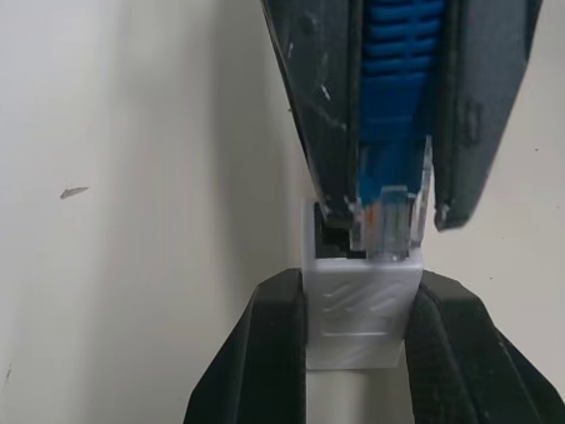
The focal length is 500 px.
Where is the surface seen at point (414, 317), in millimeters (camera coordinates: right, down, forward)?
(23, 18, 83)

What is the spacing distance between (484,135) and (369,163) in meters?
0.017

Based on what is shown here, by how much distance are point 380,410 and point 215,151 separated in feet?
0.255

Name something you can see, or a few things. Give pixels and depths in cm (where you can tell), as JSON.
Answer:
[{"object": "thin bright blue cable", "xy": [394, 76]}, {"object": "small white plastic coupler block", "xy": [363, 312], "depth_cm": 8.6}]

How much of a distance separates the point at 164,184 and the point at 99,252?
0.023 meters

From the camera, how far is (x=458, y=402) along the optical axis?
61mm

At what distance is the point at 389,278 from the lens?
80 mm

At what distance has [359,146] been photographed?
6.6 cm

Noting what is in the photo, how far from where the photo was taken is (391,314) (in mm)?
86

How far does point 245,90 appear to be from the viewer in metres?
0.147

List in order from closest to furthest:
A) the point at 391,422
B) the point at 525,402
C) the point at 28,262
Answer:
the point at 525,402, the point at 391,422, the point at 28,262

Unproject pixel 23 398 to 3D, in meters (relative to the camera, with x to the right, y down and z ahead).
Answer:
(-0.053, 0.038, 0.100)

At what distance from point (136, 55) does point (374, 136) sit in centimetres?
11.1

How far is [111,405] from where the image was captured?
3.92 inches

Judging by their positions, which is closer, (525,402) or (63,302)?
(525,402)

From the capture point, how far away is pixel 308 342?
93mm

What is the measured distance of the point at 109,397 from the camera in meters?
0.100

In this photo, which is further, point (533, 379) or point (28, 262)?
point (28, 262)
